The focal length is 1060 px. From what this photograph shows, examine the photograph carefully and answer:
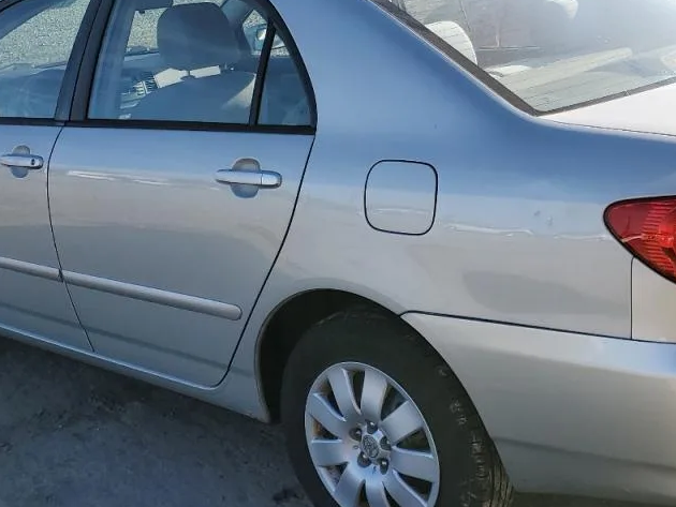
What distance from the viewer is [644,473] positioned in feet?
7.61

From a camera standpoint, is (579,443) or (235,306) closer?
(579,443)

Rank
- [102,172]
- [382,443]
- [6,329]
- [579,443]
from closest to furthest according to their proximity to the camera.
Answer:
[579,443] → [382,443] → [102,172] → [6,329]

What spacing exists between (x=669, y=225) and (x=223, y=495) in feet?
5.84

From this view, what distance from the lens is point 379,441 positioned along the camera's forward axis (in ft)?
9.14

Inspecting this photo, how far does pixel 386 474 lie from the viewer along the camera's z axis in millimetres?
2805

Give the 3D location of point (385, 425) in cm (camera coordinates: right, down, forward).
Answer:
(13, 44, 275)

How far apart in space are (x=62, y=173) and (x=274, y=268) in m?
0.96

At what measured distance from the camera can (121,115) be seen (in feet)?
11.0

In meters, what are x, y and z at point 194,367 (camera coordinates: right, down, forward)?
(-0.43, 0.34, 3.25)

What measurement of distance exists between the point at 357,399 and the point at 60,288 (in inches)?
50.3

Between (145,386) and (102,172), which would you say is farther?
(145,386)

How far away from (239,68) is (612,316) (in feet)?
4.53

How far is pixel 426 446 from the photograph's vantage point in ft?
8.83

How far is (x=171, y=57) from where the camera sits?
132 inches

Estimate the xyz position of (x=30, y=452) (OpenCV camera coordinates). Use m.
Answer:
(-1.05, 0.68, 3.71)

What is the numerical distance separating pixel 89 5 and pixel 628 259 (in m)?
2.14

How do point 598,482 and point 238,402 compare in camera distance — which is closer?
point 598,482

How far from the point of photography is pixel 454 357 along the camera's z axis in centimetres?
248

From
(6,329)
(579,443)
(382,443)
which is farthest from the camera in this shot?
(6,329)

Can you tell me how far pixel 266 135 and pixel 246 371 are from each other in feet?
2.26

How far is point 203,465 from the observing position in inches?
140

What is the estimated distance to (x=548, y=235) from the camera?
228 centimetres
